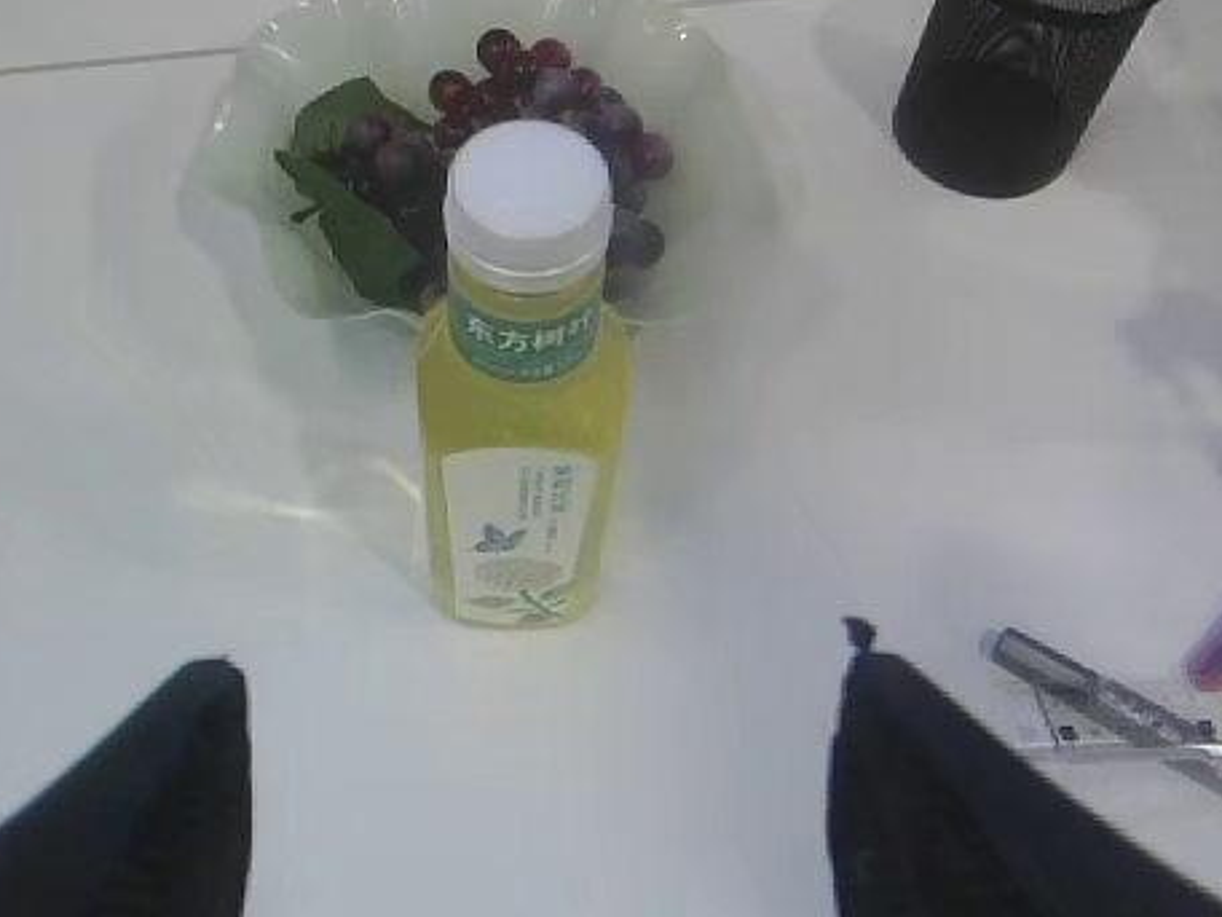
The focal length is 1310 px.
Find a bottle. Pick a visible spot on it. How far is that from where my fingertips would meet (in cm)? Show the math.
Where the fingertips would meet: at (540, 751), depth ≈ 12.0 cm
Bottle: at (523, 347), depth ≈ 33.5 cm
Ahead = object depth − fingertip depth = 33.5 − 12.0 = 21.5 cm
Right of the fingertips ≈ 0.0 cm
Down from the fingertips ≈ -4.6 cm
Straight-line distance = √(ahead² + right² + down²) = √(21.5² + 0.0² + (-4.6)²) = 22.0 cm
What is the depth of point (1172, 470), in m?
0.508
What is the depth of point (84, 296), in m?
0.543
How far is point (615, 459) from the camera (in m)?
0.379
